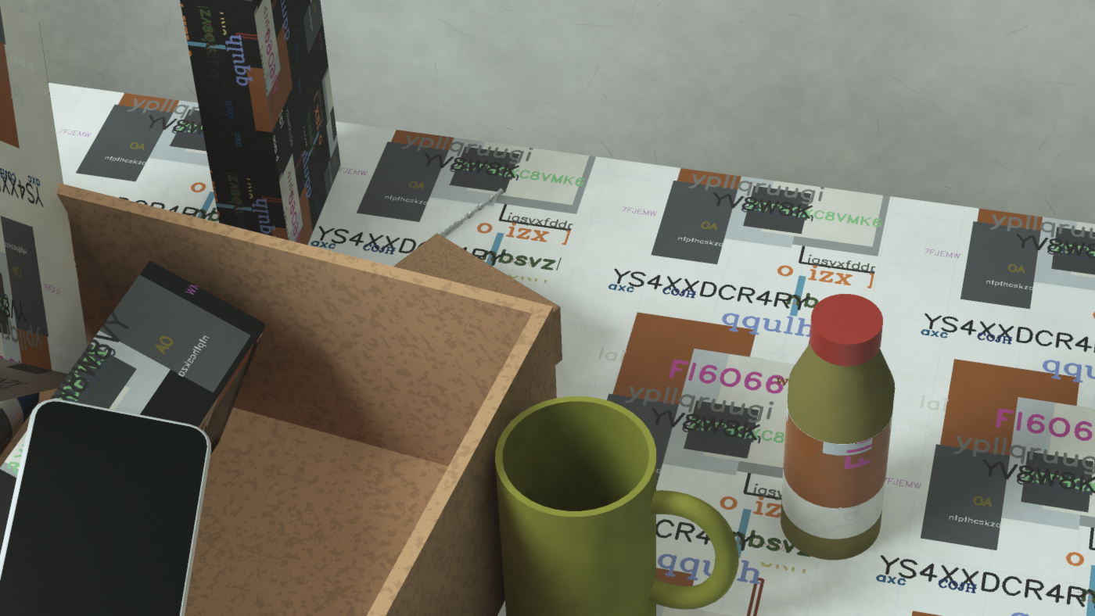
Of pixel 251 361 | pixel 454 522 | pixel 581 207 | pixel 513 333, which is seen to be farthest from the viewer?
pixel 581 207

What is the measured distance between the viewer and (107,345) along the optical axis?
3.326 feet

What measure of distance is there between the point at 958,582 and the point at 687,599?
129 mm

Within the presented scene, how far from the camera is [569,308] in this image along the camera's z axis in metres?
1.183

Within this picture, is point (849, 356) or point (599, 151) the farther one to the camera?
point (599, 151)

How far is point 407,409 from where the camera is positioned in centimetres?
108.8

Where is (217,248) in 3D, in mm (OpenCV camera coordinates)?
(-148, -27, 1060)

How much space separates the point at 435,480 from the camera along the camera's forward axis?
110.0 centimetres

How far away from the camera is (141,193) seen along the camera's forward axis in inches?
49.38

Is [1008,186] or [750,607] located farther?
[1008,186]

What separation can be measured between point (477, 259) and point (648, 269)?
0.320 ft

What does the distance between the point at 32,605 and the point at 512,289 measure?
311mm

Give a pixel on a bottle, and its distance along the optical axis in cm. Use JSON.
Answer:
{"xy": [838, 432], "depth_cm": 100.3}

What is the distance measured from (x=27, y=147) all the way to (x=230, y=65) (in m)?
0.107

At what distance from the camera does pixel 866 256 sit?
120.3cm

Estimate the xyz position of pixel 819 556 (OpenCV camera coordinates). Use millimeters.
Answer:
(122, 112, 1063)

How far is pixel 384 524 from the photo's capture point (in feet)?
3.552

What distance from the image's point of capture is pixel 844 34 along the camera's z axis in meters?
1.498
